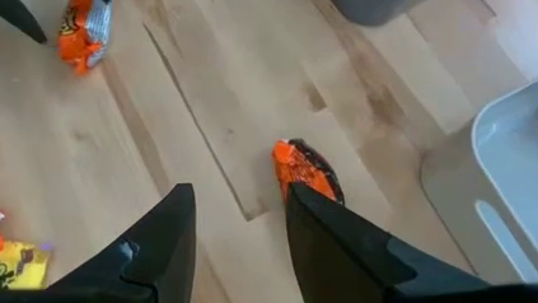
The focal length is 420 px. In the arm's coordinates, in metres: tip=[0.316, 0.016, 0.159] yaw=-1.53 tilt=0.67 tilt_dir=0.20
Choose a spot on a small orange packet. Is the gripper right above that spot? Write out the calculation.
Small orange packet: at (307, 171)
Going straight down, the gripper lands at: (258, 238)
Offset right in the image ≈ 0.032 m
Offset up in the image ≈ 0.041 m
Image right, in the arm's axes = (cos(yaw), sin(yaw)) = (cos(-1.53), sin(-1.53)) = (0.041, -0.999)
Image up, in the arm's axes = (-sin(yaw), cos(yaw)) = (0.999, 0.041)
Move = offset right × image right + offset up × image up = 0.032 × (0.041, -0.999) + 0.041 × (0.999, 0.041) = (0.042, -0.030) m
Goal = tip + move = (0.316, 0.016) + (0.042, -0.030) = (0.358, -0.014) m
Length of the move = √(0.042² + (-0.030)²) = 0.052 m
Lined up (within 0.02 m)? 0.052 ≥ 0.02, so no
